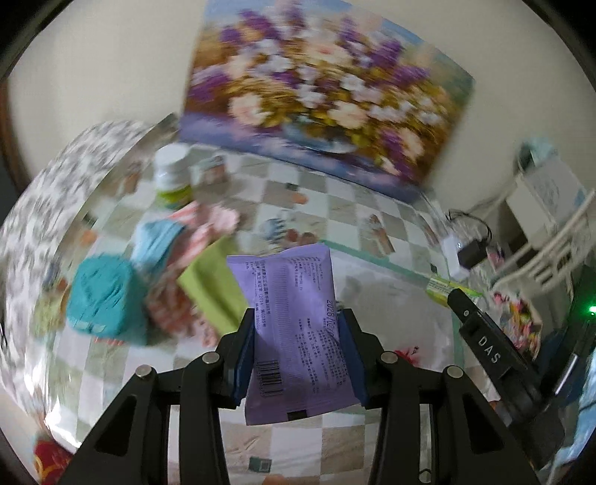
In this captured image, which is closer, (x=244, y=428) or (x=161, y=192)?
(x=244, y=428)

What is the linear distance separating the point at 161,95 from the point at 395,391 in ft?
2.262

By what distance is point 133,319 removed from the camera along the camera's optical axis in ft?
0.592

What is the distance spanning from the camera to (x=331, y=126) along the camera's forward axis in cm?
41.9

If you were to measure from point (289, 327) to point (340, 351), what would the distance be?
0.097ft

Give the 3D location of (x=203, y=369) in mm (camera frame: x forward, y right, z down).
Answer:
(69, -33, 40)

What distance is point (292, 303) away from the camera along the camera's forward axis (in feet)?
0.368

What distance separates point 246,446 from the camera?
0.607 ft

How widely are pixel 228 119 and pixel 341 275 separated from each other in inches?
15.33

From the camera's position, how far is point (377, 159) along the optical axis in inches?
18.22

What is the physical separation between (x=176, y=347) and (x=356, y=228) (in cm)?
35.5

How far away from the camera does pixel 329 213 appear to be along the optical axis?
0.417 meters

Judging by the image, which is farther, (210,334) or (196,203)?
(196,203)

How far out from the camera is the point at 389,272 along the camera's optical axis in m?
0.368

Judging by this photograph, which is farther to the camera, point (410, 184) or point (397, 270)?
point (410, 184)

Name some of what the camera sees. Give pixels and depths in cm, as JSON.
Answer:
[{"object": "teal box", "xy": [102, 298], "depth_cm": 15.0}, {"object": "green label", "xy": [173, 179], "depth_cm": 26.7}, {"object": "purple soft packet", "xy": [294, 320], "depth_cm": 11.0}, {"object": "white tray", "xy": [391, 294], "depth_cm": 35.4}]

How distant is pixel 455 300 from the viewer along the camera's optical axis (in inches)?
6.22

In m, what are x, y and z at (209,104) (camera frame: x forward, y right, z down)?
(0.380, -0.184, -0.319)
